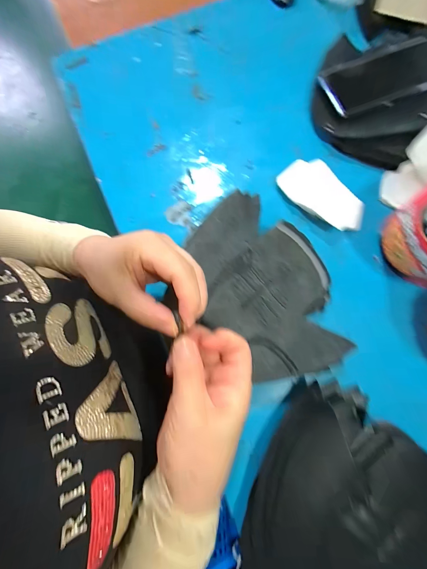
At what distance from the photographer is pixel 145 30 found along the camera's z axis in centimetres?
33.3

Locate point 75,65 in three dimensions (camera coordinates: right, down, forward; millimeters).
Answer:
(-220, -352, 351)

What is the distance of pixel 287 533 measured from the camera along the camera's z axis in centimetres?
24.7

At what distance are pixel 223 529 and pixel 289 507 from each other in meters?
0.638

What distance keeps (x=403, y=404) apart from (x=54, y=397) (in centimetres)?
36.5

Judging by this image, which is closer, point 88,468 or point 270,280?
point 88,468

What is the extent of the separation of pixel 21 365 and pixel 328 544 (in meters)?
0.308

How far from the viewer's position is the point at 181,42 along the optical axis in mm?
340

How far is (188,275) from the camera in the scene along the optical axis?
18.0cm

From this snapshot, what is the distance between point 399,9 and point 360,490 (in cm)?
59.4

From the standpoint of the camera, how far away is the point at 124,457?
0.179 metres

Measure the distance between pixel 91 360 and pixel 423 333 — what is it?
0.369 metres

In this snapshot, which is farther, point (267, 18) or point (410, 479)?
point (267, 18)

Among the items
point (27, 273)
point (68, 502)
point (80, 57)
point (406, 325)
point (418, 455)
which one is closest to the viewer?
point (68, 502)

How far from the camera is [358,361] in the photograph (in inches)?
12.71

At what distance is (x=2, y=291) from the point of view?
0.571ft

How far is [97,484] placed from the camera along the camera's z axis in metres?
0.160

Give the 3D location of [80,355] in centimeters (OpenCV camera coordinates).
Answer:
(-10.8, 5.5, 19.1)

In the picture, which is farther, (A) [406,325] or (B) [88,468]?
(A) [406,325]

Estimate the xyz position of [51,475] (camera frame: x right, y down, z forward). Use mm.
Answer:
(-98, 114, 147)

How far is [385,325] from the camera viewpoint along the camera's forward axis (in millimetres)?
312

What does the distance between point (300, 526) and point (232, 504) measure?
68 millimetres

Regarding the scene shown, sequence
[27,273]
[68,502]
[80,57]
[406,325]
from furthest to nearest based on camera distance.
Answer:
1. [80,57]
2. [406,325]
3. [27,273]
4. [68,502]
